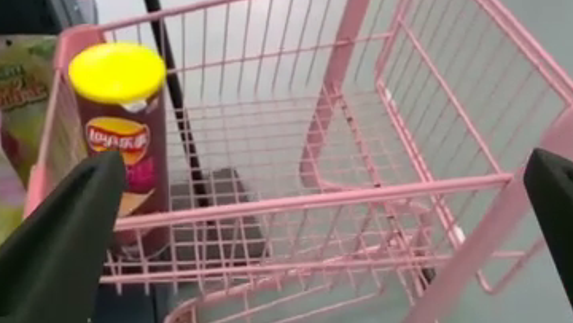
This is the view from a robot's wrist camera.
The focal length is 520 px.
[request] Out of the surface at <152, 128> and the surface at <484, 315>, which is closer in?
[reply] the surface at <152, 128>
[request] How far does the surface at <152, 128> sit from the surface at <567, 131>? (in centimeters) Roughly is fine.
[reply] 29cm
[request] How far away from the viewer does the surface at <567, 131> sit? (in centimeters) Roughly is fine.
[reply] 35cm
